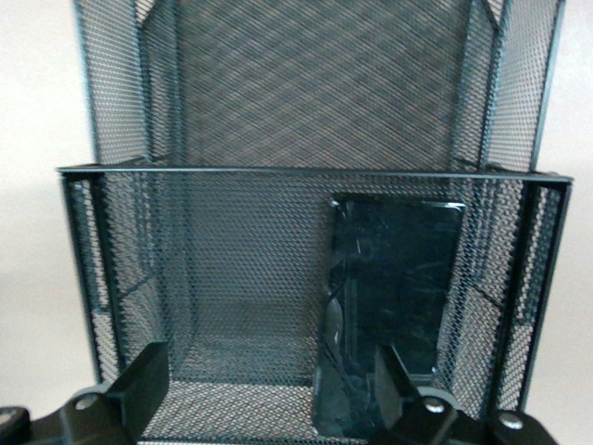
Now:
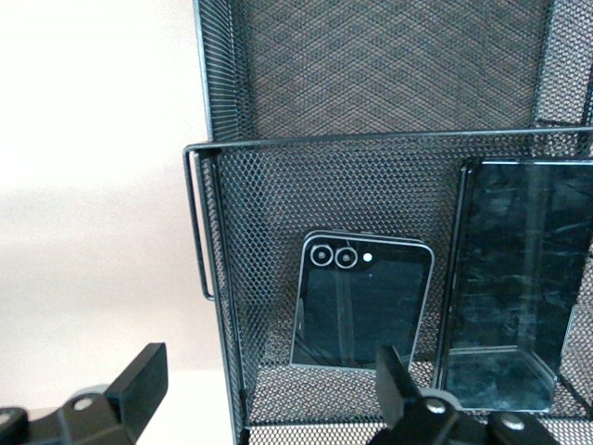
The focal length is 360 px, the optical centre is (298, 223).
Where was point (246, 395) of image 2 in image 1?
hidden
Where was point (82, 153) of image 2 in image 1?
[17, 162]
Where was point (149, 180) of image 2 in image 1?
hidden
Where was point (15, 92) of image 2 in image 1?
out of view
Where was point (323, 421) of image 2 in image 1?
[208, 440]
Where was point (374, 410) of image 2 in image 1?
[262, 432]
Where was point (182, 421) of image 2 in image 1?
hidden
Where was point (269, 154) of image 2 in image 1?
[151, 178]
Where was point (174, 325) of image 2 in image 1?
hidden
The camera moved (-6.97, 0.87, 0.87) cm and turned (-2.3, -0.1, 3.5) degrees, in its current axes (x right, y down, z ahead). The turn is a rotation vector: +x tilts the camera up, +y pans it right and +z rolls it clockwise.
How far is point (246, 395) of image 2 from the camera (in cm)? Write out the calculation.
Same point in image 1: hidden, so can't triangulate
Depth by eye ≈ 23.3 cm
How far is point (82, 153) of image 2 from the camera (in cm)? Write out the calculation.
Same point in image 1: (17, 162)
Lens distortion: small
Without the rotation = (17, 162) rotated by (2.3, 0.1, -3.5) degrees = (12, 165)
Parallax in x = 12 - 82 = -70 px
Pixels from centre = 12 - 298 = -286 px
Depth = (focal length * move right - pixels from centre * move ahead) / parallax = (360 * (-6.97) - (-286) * 0.87) / (-70) = (-2509.2 - (-248.82)) / (-70) = -2260.38 / (-70) = 32.3 cm
